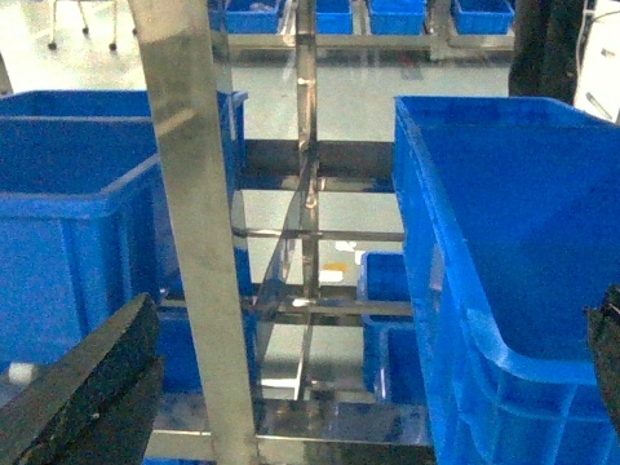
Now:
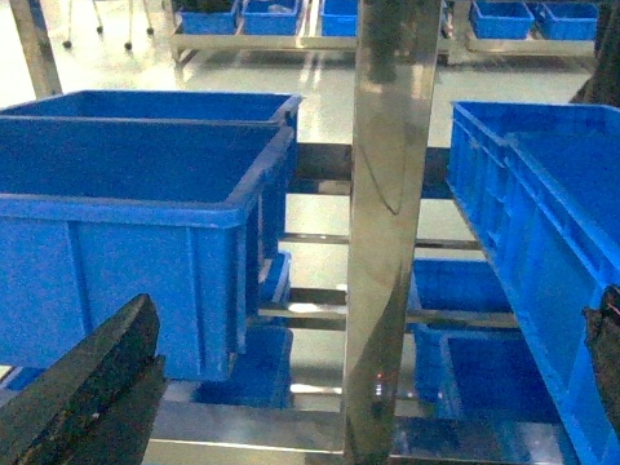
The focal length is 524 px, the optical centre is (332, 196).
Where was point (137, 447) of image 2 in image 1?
on the gripper
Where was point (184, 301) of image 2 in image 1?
[64, 290]
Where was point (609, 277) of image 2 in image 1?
[447, 259]
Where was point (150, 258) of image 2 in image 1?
[27, 249]
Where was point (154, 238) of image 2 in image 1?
[28, 229]
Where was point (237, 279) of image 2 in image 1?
[118, 268]
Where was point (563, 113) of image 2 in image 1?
[505, 105]
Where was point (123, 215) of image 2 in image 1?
out of view
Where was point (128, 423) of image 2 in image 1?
on the gripper
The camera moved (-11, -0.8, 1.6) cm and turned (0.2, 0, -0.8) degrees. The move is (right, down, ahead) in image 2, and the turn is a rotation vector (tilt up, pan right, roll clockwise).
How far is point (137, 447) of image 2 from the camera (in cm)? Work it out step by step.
Match in image 1: it moves with the camera, so can't triangulate
Depth by eye ≈ 9.2 cm
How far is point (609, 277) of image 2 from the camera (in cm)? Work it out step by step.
Match in image 1: (447, 259)
Lens distortion: small
Corrected for the turn = (447, 259) rotated by (-0.2, 0, 0.8) degrees = (446, 262)
Parallax in x = 446 − 609 = -163 px
Pixels from centre = 446 − 332 = 114 px
Depth = (focal length × move right − pixels from centre × move ahead) / parallax = (524 × (-11) − 114 × 1.6) / (-163) = (-5764 − 182.4) / (-163) = -5946.4 / (-163) = 36.5 cm
